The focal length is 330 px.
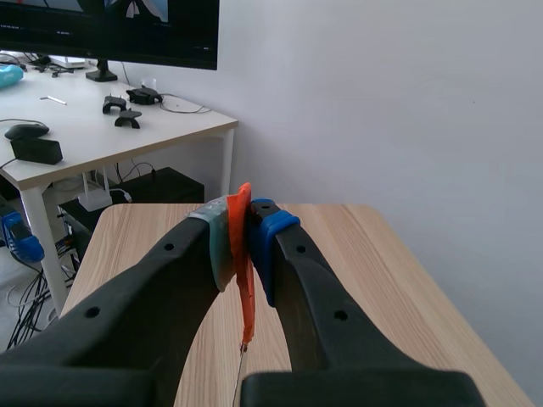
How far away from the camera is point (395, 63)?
0.841 meters

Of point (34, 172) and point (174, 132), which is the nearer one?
point (34, 172)

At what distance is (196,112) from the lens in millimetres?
1243

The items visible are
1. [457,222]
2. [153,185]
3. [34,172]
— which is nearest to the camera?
[34,172]

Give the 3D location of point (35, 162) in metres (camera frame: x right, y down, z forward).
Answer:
(-0.577, -0.094, 0.783)

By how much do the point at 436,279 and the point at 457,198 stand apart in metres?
0.265

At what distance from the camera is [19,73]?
1319mm

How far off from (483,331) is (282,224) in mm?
1089

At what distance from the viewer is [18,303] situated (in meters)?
1.341

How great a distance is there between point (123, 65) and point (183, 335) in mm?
1706

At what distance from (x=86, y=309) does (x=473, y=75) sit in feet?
2.948

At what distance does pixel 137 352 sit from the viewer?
0.063 meters

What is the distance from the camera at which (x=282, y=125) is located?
3.699ft

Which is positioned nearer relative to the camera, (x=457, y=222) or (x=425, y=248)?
(x=457, y=222)

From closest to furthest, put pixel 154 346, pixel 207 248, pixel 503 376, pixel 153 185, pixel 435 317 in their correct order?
pixel 154 346 → pixel 207 248 → pixel 503 376 → pixel 435 317 → pixel 153 185

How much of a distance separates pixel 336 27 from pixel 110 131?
2.369ft

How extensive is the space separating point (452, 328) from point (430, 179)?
0.477 metres

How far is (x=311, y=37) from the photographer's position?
0.953 m

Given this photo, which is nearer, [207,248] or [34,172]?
[207,248]

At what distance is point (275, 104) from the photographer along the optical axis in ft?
3.659

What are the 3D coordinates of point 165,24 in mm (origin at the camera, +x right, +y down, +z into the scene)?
(-334, -532, 982)

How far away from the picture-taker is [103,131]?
39.18 inches

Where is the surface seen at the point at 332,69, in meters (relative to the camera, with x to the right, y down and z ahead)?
(0.159, -0.379, 0.950)
